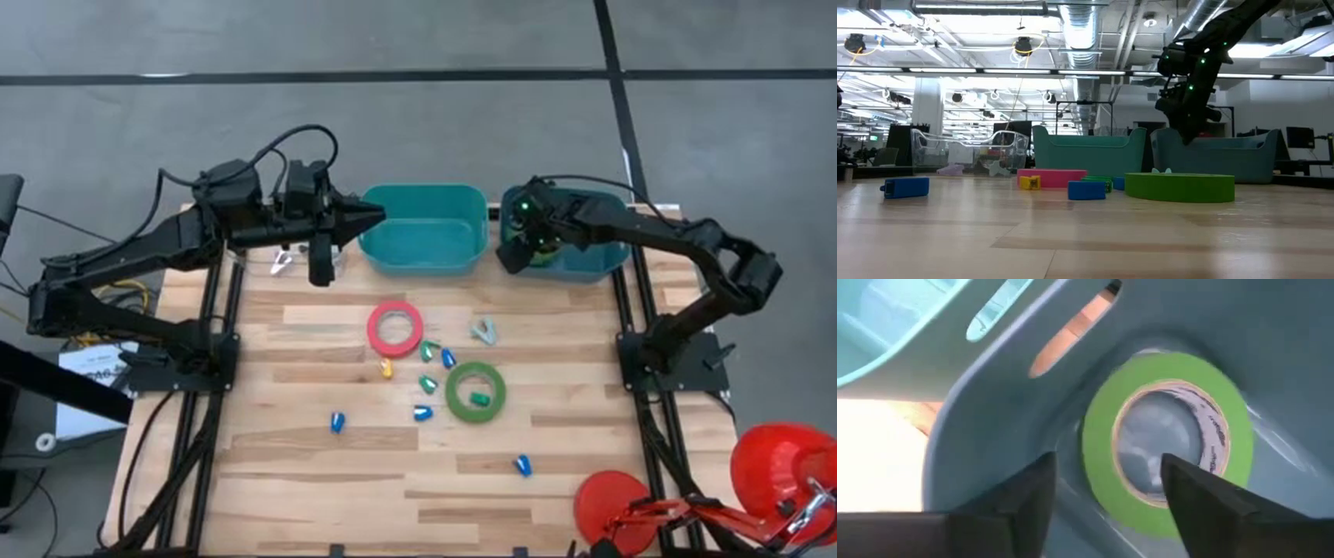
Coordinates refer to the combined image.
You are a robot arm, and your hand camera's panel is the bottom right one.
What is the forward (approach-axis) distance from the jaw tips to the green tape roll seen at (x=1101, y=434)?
54 mm

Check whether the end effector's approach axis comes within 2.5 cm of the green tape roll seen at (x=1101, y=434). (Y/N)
Y

